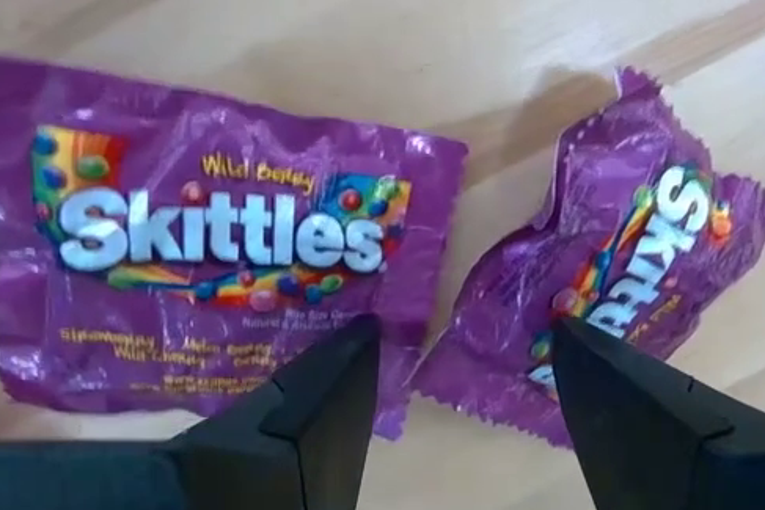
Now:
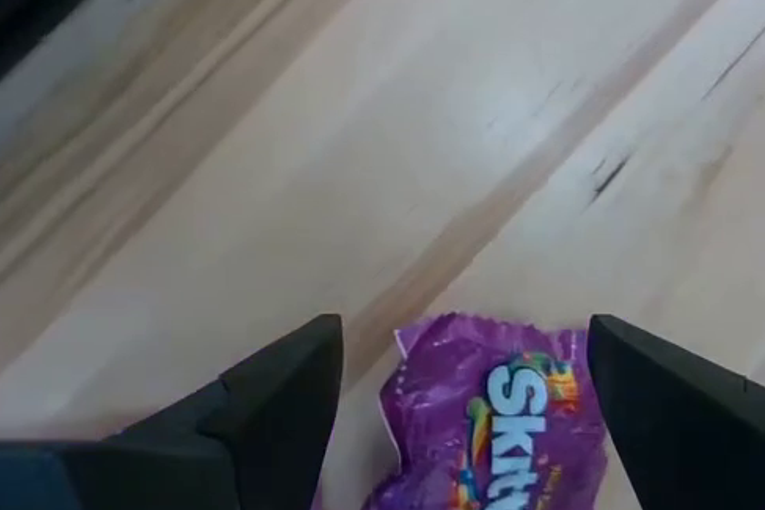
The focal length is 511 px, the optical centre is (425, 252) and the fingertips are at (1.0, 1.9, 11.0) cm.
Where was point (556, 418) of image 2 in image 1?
[702, 245]
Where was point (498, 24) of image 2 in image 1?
out of view
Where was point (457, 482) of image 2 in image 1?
[591, 264]
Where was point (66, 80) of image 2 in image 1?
out of view
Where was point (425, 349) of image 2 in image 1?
[613, 116]
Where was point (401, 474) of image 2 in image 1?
[543, 229]
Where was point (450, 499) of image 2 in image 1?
[574, 279]
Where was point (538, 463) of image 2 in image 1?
[664, 283]
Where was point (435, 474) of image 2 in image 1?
[574, 246]
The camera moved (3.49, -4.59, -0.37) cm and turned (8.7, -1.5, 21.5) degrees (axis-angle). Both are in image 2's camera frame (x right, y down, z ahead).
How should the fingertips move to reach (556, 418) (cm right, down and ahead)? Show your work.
Match in image 1: (702, 245)
Lens distortion: small
Without the rotation = (702, 245) rotated by (-8.7, 1.5, -21.5) degrees = (710, 217)
Shift in y = 217 - 418 = -201 px
Pixels from centre = 217 - 252 = -35 px
Depth = (focal length * move down - pixels from centre * move ahead) / shift = (511 * (-4.59) - (-35) * (-0.37)) / (-201) = (-2345.49 - 12.95) / (-201) = -2358.44 / (-201) = 11.7 cm
Right of the camera = (x - centre x) * depth / focal length = (556 - 425) * 11.7 / 511 = 3.0 cm
Down from the camera = (y - centre y) * depth / focal length = (418 - 252) * 11.7 / 511 = 3.8 cm
Offset = (right, down, depth) - fingertips = (3.0, 3.8, 11.7) - (1.0, 1.9, 11.0) = (2.0, 1.9, 0.7) cm
Between the fingers? no
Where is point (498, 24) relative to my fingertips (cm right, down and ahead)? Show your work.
Match in image 1: out of view, so can't triangulate
Depth ≈ 11.8 cm
Right of the camera = (x - centre x) * depth / focal length = (498 - 425) * 11.8 / 511 = 1.7 cm
Down from the camera = (y - centre y) * depth / focal length = (24 - 252) * 11.8 / 511 = -5.3 cm
Offset = (right, down, depth) - fingertips = (1.7, -5.3, 11.8) - (1.0, 1.9, 11.0) = (0.7, -7.2, 0.8) cm
Between the fingers? no
